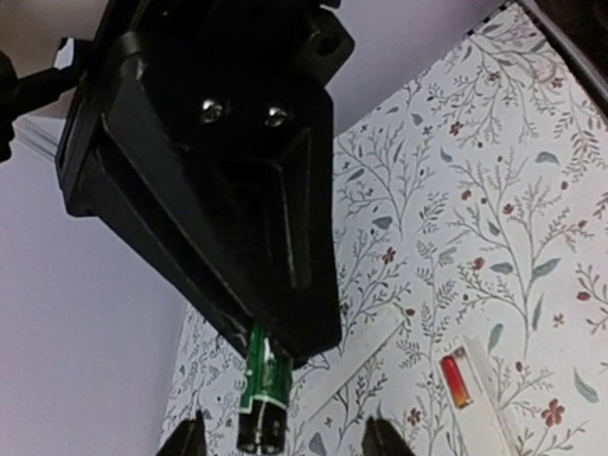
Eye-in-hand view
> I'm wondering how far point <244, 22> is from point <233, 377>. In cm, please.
55.7
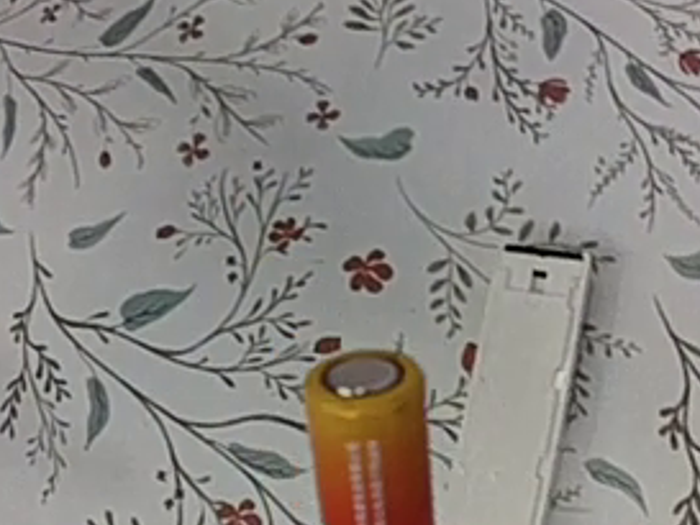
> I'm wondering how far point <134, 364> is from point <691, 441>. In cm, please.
19.5
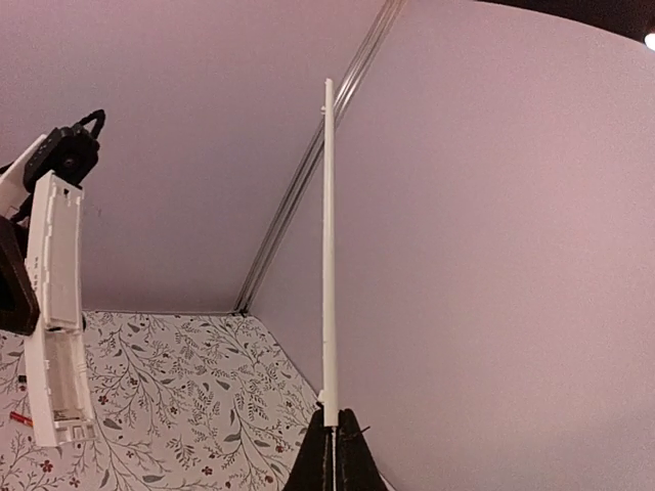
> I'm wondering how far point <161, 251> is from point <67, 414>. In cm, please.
65.5
